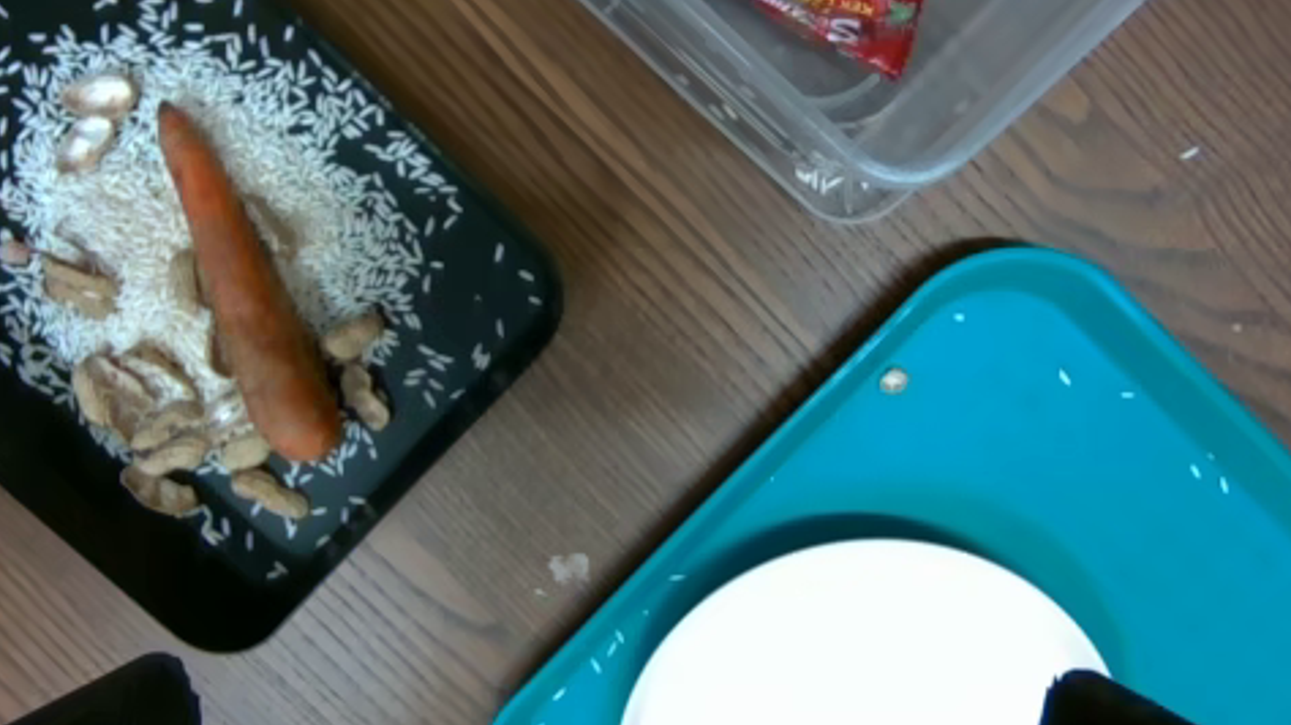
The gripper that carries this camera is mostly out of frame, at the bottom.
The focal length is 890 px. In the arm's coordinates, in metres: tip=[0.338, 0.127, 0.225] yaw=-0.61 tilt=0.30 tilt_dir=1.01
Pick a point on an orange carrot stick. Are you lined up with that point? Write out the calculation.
Orange carrot stick: pixel (271, 347)
Going straight down, the gripper lands at: (630, 387)
Offset right in the picture ≈ -0.122 m
Offset up in the picture ≈ 0.016 m
Picture right, in the arm's axes = (cos(yaw), sin(yaw)) = (cos(-0.61), sin(-0.61)) = (0.820, -0.573)
Picture up, in the arm's axes = (-sin(yaw), cos(yaw)) = (0.573, 0.820)
Move = offset right · picture right + offset up · picture up = -0.122 · (0.820, -0.573) + 0.016 · (0.573, 0.820) = (-0.091, 0.083) m
Goal = tip + move = (0.338, 0.127) + (-0.091, 0.083) = (0.247, 0.210) m
Length of the move = √((-0.091)² + 0.083²) = 0.123 m
Lined up (within 0.02 m)? 0.123 ≥ 0.02, so no
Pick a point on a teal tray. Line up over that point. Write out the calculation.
Teal tray: pixel (1063, 456)
Going straight down, the gripper lands at: (630, 387)
Offset right in the picture ≈ 0.156 m
Offset up in the picture ≈ -0.023 m
Picture right, in the arm's axes = (cos(yaw), sin(yaw)) = (cos(-0.61), sin(-0.61)) = (0.820, -0.573)
Picture up, in the arm's axes = (-sin(yaw), cos(yaw)) = (0.573, 0.820)
Move = offset right · picture right + offset up · picture up = 0.156 · (0.820, -0.573) + (-0.023) · (0.573, 0.820) = (0.115, -0.108) m
Goal = tip + move = (0.338, 0.127) + (0.115, -0.108) = (0.453, 0.019) m
Length of the move = √(0.115² + (-0.108)²) = 0.158 m
Already lined up (within 0.02 m)? 0.158 ≥ 0.02, so no
